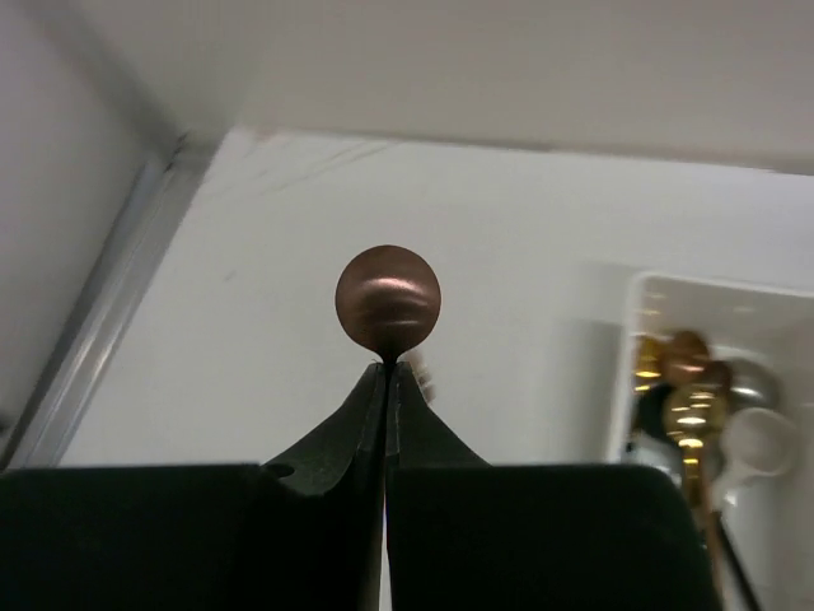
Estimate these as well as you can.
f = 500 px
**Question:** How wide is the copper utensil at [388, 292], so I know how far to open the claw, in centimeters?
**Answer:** 3.0 cm

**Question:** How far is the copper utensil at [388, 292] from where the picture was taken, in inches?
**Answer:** 5.3 in

